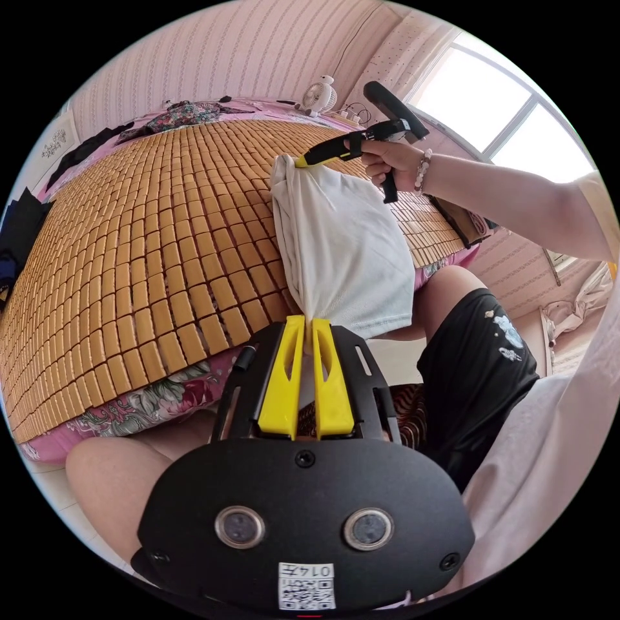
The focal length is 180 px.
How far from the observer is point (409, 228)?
0.342 metres

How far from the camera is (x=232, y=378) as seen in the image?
0.075 m

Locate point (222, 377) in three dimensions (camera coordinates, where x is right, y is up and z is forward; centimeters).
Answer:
(-9.2, -6.3, 16.5)

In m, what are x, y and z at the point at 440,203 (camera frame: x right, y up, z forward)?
(0.449, 0.396, 0.471)

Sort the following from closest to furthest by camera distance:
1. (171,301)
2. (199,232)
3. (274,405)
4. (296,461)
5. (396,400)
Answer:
(296,461), (274,405), (171,301), (199,232), (396,400)

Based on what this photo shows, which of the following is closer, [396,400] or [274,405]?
[274,405]

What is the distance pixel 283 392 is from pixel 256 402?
0.012 meters

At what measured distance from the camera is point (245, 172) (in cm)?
26.0

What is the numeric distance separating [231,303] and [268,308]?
0.127ft

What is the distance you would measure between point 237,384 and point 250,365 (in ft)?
0.039

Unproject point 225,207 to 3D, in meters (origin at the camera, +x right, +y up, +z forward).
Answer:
(-0.124, 0.154, 0.214)

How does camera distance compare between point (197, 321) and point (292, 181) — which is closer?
point (197, 321)

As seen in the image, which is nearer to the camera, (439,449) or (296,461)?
(296,461)

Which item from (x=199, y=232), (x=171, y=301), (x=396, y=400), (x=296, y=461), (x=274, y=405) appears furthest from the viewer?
(x=396, y=400)

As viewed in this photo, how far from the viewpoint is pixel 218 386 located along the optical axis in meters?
0.165

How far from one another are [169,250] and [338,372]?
0.228 meters

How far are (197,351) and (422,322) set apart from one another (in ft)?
1.328

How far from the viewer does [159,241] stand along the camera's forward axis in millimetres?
167

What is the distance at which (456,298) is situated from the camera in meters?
0.264

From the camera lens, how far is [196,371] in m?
0.149

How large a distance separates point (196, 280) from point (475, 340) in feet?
1.225

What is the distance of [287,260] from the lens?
183mm

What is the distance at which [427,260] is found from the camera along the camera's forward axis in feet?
1.050
